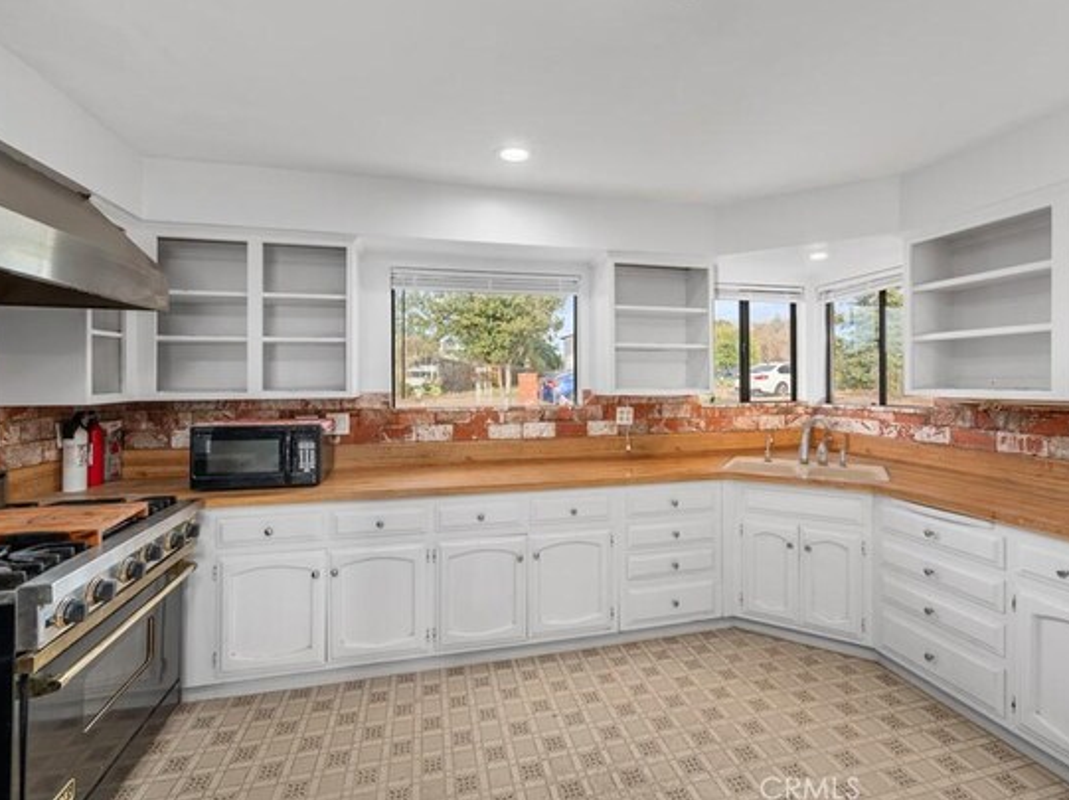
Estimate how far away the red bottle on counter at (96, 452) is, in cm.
259.4
